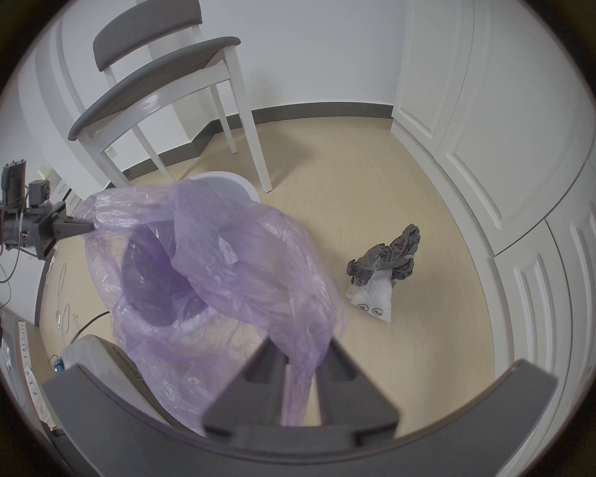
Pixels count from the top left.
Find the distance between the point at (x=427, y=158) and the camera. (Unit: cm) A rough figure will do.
around 48 centimeters
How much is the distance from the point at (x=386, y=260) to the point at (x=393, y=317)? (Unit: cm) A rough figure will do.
around 16 centimeters
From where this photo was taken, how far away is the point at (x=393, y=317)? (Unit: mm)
around 301 millimeters
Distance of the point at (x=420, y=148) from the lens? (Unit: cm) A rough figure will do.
around 51 centimeters
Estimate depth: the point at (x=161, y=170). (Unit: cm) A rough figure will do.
around 53 centimeters
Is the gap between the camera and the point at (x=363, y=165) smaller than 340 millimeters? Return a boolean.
false
